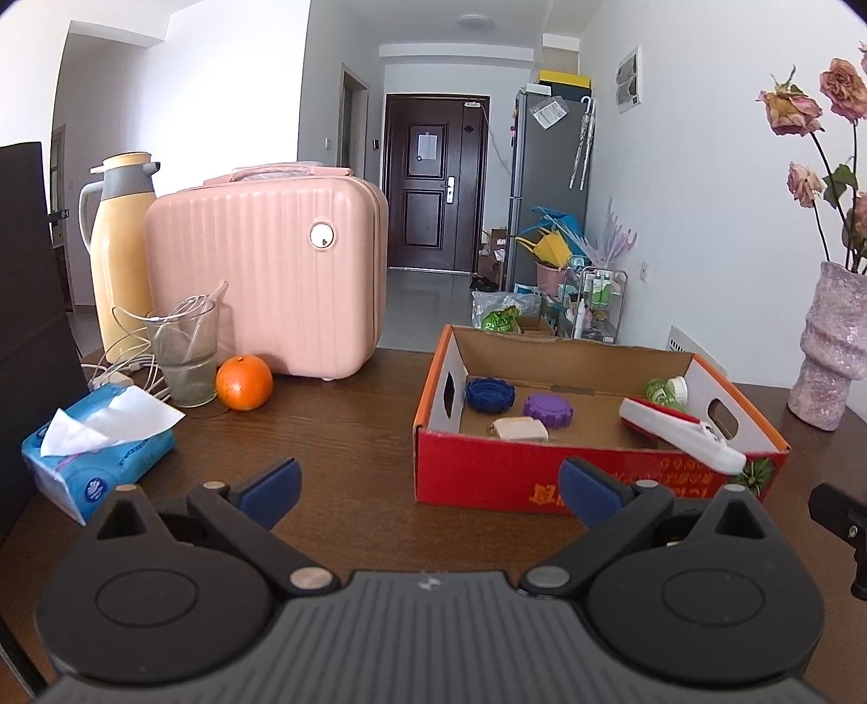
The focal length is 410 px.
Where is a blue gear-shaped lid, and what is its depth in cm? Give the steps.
Position in the image: (489, 394)
Opposite edges: (465, 395), (515, 395)
Size in pixels = 515 − 465 = 50 px
True size ≈ 5.3 cm
Distance = focal length × true size ÷ size in pixels = 410 × 5.3 ÷ 50 = 43.5 cm
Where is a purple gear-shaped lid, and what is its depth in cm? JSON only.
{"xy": [552, 409], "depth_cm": 40.7}
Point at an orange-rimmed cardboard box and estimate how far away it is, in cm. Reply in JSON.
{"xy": [467, 468], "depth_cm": 27.9}
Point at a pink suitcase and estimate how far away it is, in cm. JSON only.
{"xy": [296, 238], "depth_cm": 39.6}
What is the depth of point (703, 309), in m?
1.135
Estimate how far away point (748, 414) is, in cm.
31.5
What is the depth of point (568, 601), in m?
0.054
